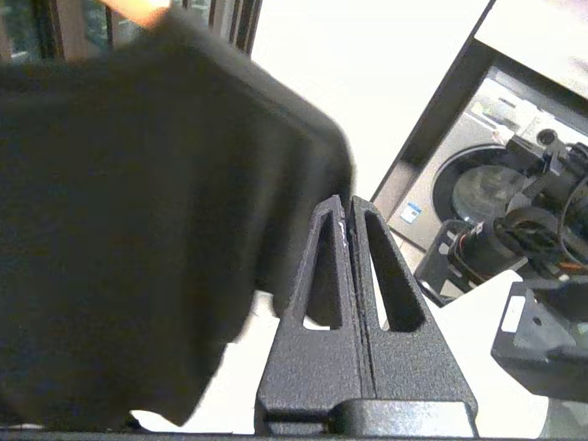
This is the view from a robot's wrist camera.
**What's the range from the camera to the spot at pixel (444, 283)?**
64.9 cm.

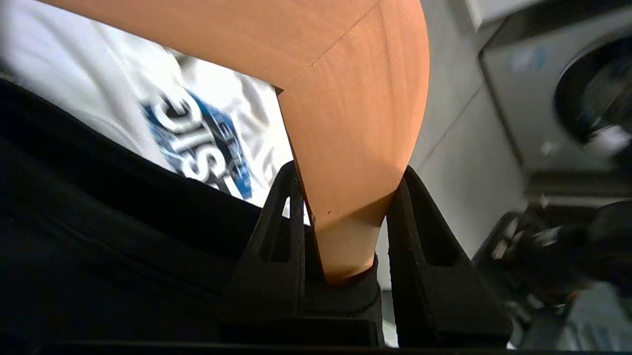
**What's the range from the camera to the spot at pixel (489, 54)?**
116.5 cm.

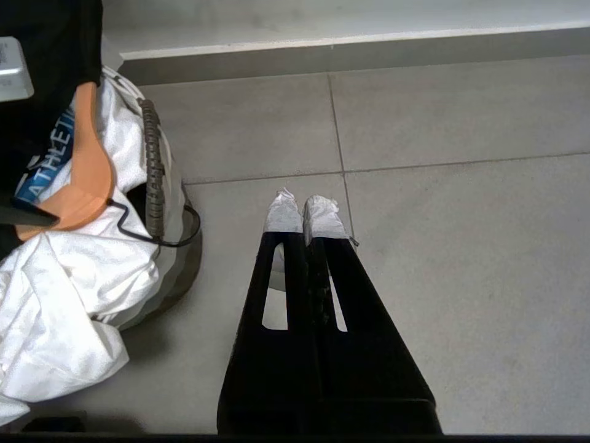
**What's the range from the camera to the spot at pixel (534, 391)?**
67.6 cm.

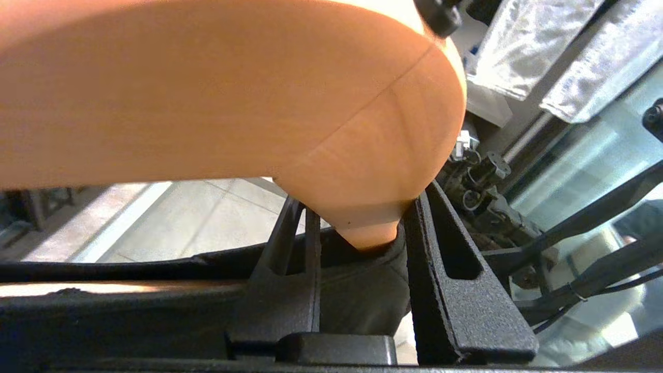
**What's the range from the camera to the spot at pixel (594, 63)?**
74.7 cm.

